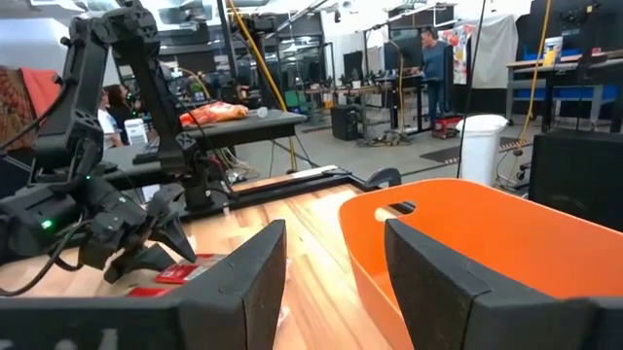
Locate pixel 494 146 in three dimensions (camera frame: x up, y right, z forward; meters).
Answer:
(0.239, 1.454, 2.445)

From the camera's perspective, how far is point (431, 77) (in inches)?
167.84

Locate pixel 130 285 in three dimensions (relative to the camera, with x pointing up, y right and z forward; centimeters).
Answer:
(-16.6, -27.2, 47.5)

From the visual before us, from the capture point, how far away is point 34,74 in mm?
3945

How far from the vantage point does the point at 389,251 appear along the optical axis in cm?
9.9

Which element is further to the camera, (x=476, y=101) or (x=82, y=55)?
(x=476, y=101)

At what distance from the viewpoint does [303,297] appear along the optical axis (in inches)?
16.22

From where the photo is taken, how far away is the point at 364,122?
464.9 cm

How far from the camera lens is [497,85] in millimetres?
4547

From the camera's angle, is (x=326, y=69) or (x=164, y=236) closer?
(x=164, y=236)

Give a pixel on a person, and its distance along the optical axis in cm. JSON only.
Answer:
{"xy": [427, 49], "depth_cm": 426.2}

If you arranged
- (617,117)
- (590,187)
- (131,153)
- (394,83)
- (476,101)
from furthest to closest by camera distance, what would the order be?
(476,101), (394,83), (617,117), (590,187), (131,153)

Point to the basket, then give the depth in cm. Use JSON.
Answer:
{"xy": [467, 242], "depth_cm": 40.6}

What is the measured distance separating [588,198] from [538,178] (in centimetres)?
28.4

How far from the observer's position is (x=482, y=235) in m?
0.39

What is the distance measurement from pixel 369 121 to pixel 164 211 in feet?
15.39

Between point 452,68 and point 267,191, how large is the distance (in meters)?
4.28

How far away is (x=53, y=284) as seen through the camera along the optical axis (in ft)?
1.64

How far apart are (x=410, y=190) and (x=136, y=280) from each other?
0.43m
